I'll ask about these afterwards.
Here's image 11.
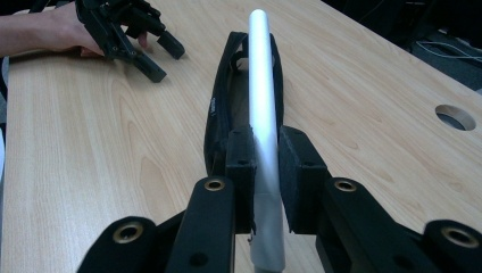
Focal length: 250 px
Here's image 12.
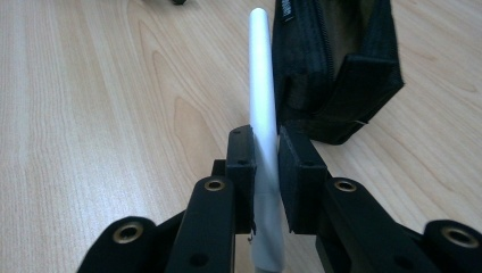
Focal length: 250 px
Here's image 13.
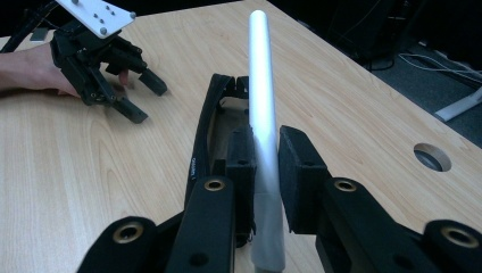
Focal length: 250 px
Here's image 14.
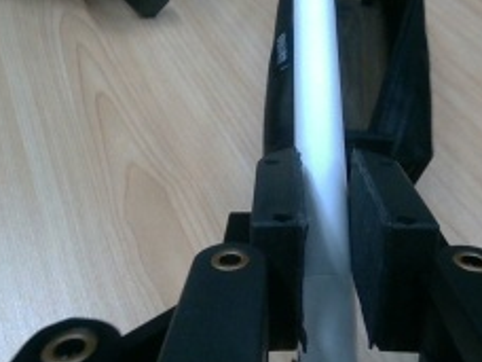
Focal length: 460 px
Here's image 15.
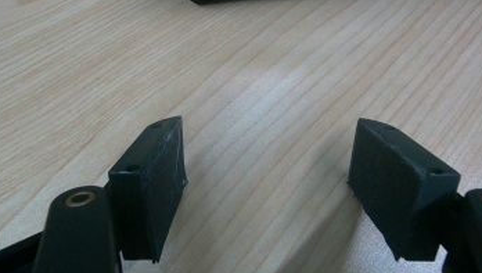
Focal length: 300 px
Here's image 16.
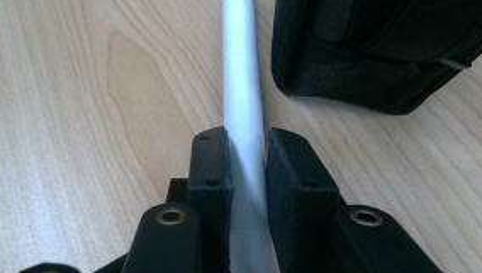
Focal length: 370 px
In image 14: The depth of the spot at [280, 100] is 7.1 inches.
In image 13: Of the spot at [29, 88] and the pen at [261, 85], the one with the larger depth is the spot at [29, 88].
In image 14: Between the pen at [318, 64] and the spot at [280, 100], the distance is 2.2 inches.
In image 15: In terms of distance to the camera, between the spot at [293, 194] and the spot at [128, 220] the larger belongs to the spot at [293, 194].
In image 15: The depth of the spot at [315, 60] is 5.2 inches.
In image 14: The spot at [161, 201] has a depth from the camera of 9.0 inches.
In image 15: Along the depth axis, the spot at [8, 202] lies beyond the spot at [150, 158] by 1.3 inches.
